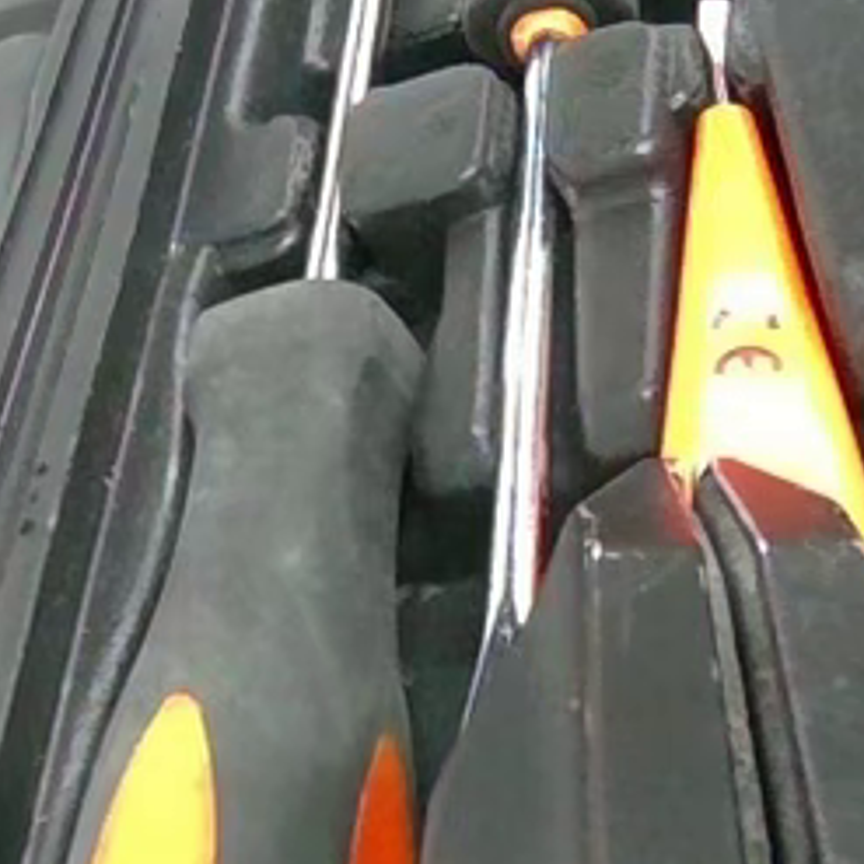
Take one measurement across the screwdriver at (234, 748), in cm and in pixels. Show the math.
True span ≈ 2.2 cm
Edge pixels: (105, 733), (408, 769)
Span in the image = √((408 − 105)² + (769 − 733)²) = 305 px
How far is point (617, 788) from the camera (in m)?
0.062
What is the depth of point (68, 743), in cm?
10.9
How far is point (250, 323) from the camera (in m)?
0.122
